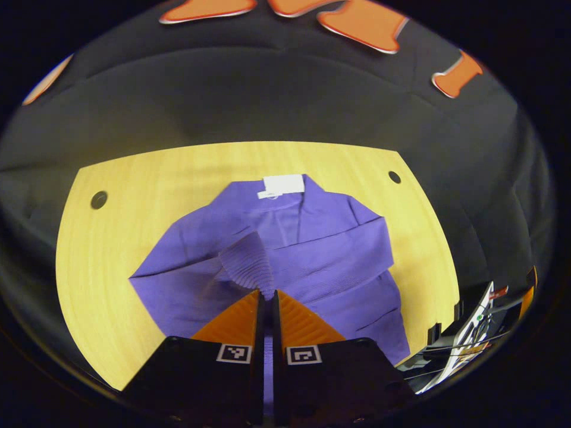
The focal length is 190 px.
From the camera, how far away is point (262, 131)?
18.37 inches

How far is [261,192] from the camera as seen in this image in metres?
0.43

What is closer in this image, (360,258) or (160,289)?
(160,289)

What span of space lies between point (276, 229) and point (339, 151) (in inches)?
14.79

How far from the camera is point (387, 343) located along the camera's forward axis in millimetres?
293

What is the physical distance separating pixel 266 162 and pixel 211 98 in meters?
0.24

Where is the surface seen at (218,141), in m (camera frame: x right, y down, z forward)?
(-0.182, -0.232, 0.469)

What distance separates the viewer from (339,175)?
0.52m

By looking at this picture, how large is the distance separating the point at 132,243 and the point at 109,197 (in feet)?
0.59

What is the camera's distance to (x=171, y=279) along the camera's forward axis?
0.28 metres

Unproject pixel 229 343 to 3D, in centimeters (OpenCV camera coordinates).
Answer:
(-2.5, 7.0, 6.8)

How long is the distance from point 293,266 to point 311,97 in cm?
41.3

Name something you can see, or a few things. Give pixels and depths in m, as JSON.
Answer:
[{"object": "wooden table", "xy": [109, 250], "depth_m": 0.277}]

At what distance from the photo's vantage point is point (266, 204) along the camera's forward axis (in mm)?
421

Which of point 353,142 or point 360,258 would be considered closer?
point 360,258

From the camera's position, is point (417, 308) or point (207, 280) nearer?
point (207, 280)

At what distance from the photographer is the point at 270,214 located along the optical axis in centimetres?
41.4

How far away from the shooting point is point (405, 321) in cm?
33.6
